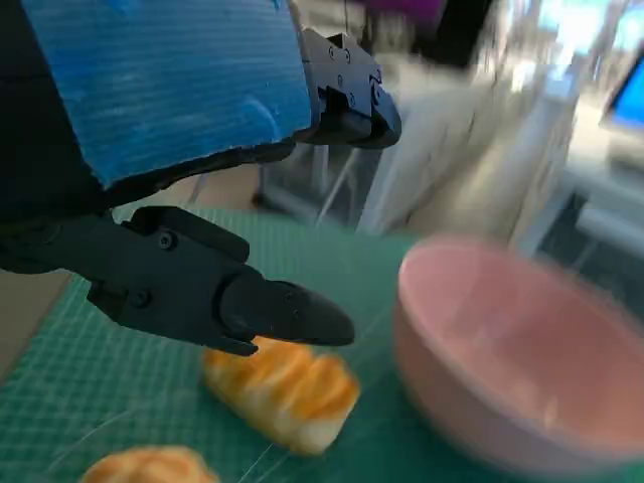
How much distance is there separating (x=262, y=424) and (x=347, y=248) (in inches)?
10.54

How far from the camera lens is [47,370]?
25.9cm

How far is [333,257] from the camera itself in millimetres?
460

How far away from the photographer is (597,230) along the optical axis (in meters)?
0.971

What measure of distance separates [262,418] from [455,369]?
12.3 cm

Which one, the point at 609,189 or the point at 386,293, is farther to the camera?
the point at 609,189

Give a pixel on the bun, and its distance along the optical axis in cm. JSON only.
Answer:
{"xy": [152, 468], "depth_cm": 17.9}

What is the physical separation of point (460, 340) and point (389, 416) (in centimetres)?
10.9

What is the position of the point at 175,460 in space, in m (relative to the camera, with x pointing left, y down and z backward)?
(0.070, 0.104, -0.189)

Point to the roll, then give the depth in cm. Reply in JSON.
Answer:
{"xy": [284, 388], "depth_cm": 24.6}

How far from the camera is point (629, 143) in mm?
1130

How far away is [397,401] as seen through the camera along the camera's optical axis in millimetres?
311

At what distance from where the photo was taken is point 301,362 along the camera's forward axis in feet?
0.862

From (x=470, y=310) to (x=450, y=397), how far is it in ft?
0.516

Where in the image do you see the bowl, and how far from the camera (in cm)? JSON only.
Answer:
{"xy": [513, 352], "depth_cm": 35.6}

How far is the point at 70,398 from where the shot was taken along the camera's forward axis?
0.248 meters

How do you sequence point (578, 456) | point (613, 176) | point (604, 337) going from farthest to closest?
point (613, 176)
point (604, 337)
point (578, 456)

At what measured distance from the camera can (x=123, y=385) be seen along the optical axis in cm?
26.4

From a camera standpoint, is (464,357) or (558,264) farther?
(558,264)

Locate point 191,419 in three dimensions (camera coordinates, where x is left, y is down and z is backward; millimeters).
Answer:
(84, 115, -257)
